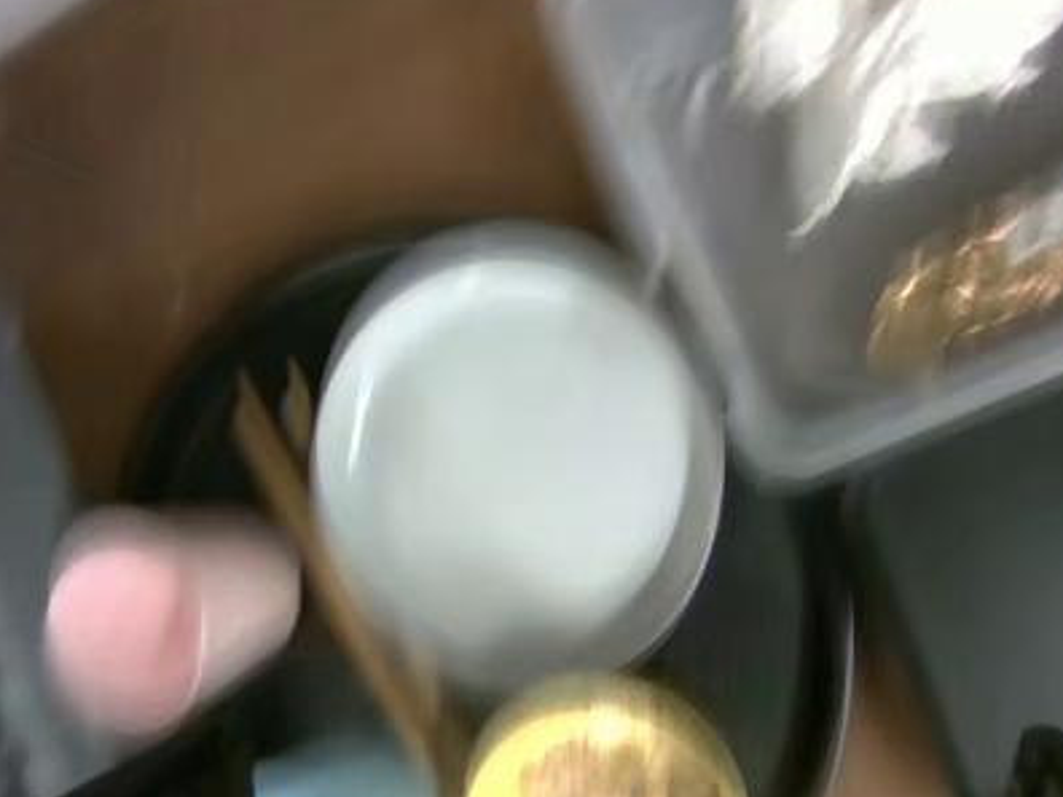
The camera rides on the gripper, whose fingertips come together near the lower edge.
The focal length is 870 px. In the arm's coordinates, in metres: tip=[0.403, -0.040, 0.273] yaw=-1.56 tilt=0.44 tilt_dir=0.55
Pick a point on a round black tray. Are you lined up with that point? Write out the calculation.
Round black tray: pixel (752, 656)
Going straight down, the gripper lands at: (781, 497)
Error right in the image ≈ -0.011 m
Error up in the image ≈ -0.069 m
Image right, in the arm's axes = (cos(yaw), sin(yaw)) = (cos(-1.56), sin(-1.56)) = (0.011, -1.000)
Image up, in the arm's axes = (-sin(yaw), cos(yaw)) = (1.000, 0.011)
Move = error right · image right + error up · image up = -0.011 · (0.011, -1.000) + (-0.069) · (1.000, 0.011) = (-0.069, 0.010) m
Target = tip + move = (0.403, -0.040) + (-0.069, 0.010) = (0.334, -0.030) m
Length of the move = √((-0.069)² + 0.010²) = 0.070 m
Lined up (within 0.02 m)? 0.070 ≥ 0.02, so no
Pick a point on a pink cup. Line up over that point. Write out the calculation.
Pink cup: pixel (175, 597)
Going straight down, the gripper lands at: (781, 497)
Error right in the image ≈ -0.233 m
Error up in the image ≈ -0.040 m
Image right, in the arm's axes = (cos(yaw), sin(yaw)) = (cos(-1.56), sin(-1.56)) = (0.011, -1.000)
Image up, in the arm's axes = (-sin(yaw), cos(yaw)) = (1.000, 0.011)
Move = error right · image right + error up · image up = -0.233 · (0.011, -1.000) + (-0.040) · (1.000, 0.011) = (-0.043, 0.233) m
Target = tip + move = (0.403, -0.040) + (-0.043, 0.233) = (0.360, 0.193) m
Length of the move = √((-0.043)² + 0.233²) = 0.237 m
Lined up before moving (within 0.02 m)? 0.237 ≥ 0.02, so no
